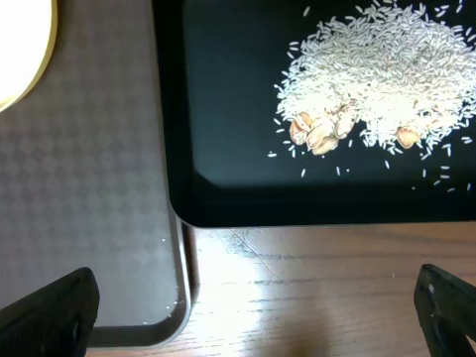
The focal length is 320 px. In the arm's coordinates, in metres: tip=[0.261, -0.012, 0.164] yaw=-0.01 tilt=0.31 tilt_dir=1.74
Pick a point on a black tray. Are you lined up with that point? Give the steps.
Black tray: at (223, 38)
Spot straight below the gripper: (263, 192)
Error right in the picture: about -0.031 m
Error up in the picture: about 0.123 m
Picture right, in the arm's axes = (cos(yaw), sin(yaw)) = (cos(-0.01), sin(-0.01)) = (1.000, -0.010)
Picture up, in the arm's axes = (-sin(yaw), cos(yaw)) = (0.010, 1.000)
Move = error right * picture right + error up * picture up = -0.031 * (1.000, -0.010) + 0.123 * (0.010, 1.000) = (-0.030, 0.123) m
New position = tip + move = (0.261, -0.012) + (-0.030, 0.123) = (0.231, 0.111) m
Distance to move = sqrt((-0.030)^2 + 0.123^2) = 0.127 m
Lined up (within 0.02 m)? 0.127 >= 0.02, so no
